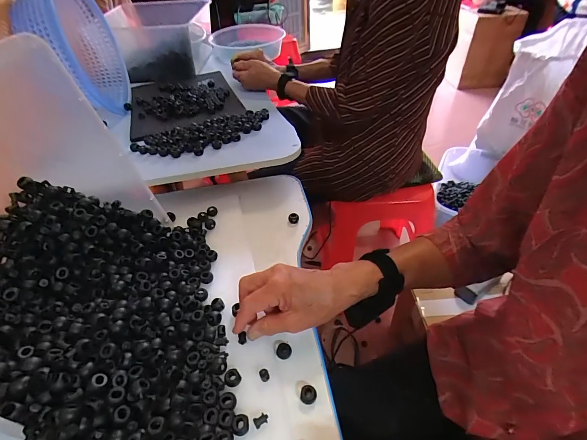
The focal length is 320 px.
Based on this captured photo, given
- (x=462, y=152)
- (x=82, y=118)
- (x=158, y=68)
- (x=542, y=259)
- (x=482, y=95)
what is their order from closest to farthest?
(x=542, y=259)
(x=82, y=118)
(x=158, y=68)
(x=462, y=152)
(x=482, y=95)

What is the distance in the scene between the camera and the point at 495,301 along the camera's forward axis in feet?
1.568

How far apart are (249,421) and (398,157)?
63.2 centimetres

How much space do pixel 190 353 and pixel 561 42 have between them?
1.577m

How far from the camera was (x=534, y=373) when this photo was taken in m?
0.284

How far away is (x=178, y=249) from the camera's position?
461 mm

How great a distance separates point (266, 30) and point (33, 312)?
117.0 cm

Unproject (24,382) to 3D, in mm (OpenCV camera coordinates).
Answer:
(-248, 150, 296)

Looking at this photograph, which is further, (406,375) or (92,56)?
(92,56)

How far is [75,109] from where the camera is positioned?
0.388 m

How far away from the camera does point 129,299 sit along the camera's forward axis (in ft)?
1.288

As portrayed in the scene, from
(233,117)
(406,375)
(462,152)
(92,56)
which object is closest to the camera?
(406,375)

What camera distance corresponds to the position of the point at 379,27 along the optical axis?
22.84 inches

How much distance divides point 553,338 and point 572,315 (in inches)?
1.11

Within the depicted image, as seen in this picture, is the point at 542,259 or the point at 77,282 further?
the point at 77,282

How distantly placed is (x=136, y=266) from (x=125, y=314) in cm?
7.7

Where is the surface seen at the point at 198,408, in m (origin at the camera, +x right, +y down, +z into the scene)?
(-0.094, 0.187, 0.316)

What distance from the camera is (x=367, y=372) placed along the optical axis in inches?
18.65

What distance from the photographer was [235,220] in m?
0.551

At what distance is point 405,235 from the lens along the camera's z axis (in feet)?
4.297

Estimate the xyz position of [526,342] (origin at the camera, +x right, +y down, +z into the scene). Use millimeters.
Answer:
(215, 113, 295)

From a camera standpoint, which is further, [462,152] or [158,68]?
[462,152]

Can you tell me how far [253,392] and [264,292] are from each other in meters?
0.104
